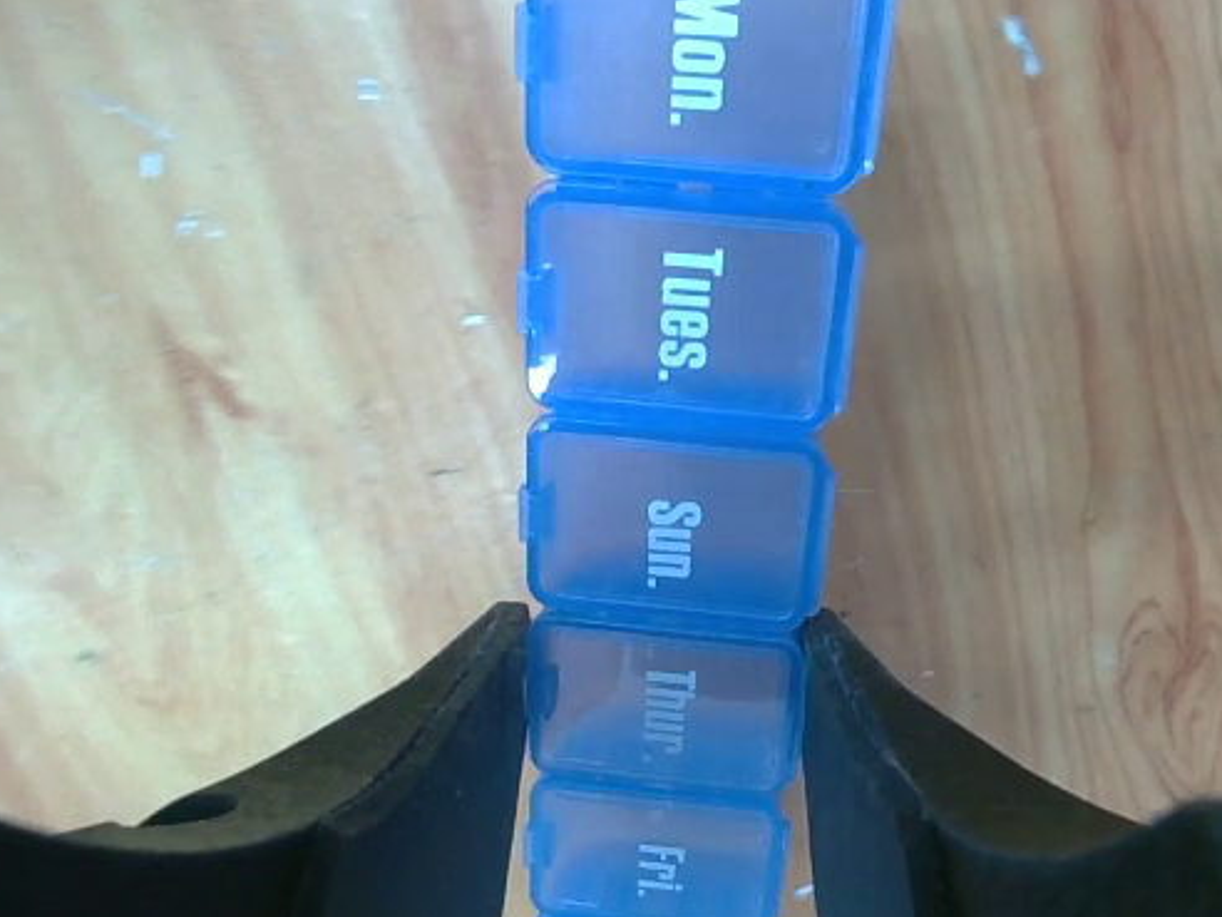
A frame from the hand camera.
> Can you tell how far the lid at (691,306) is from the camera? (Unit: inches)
4.4 inches
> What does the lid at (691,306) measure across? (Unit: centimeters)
2.6 centimeters
